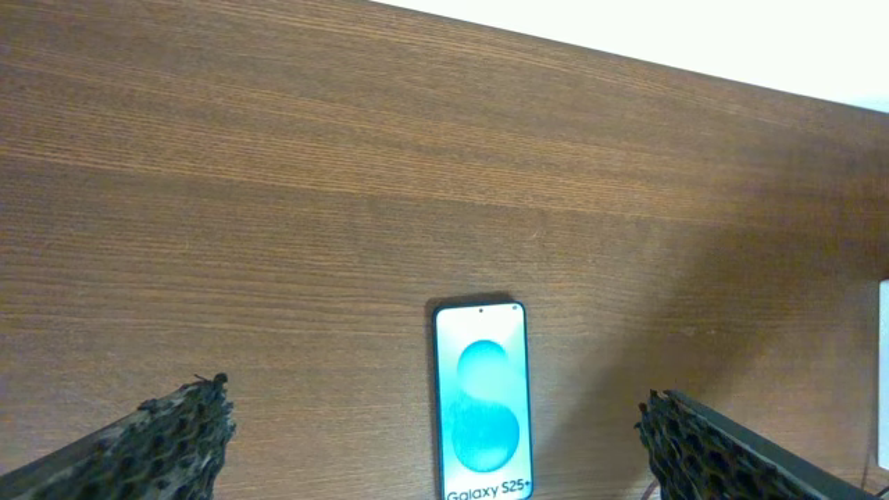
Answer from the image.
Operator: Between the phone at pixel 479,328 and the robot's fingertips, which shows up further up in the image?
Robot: the phone at pixel 479,328
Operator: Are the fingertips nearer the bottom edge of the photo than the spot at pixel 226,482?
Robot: no
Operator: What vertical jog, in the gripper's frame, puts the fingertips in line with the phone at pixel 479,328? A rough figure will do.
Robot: 14 centimetres down
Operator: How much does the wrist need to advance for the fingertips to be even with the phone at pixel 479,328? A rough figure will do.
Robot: 22 centimetres
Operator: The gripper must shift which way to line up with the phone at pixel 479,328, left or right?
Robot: right
